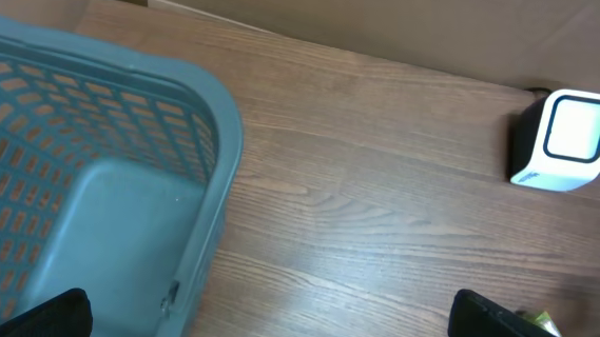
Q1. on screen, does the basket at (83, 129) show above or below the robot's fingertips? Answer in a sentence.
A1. In the picture, the basket at (83, 129) is above the robot's fingertips.

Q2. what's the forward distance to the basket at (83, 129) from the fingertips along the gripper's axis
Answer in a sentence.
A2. Along the tool axis, the basket at (83, 129) sits beyond the tool tip by 341 mm.

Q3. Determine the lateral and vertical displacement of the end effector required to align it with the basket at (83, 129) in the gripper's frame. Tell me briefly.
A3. Shift 225 mm to the left and 49 mm down.

